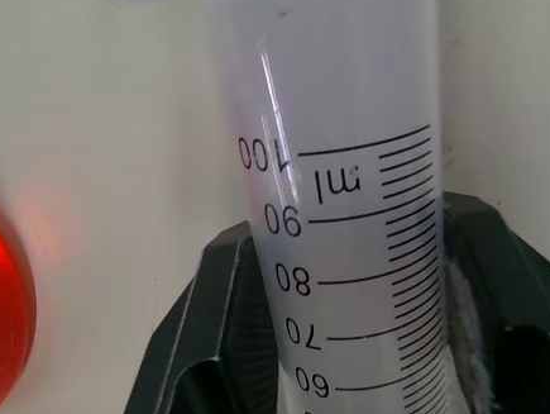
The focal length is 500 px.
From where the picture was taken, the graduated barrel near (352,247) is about 7cm away.
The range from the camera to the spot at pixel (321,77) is 7cm.
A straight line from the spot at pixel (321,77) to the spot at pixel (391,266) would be 3cm long.
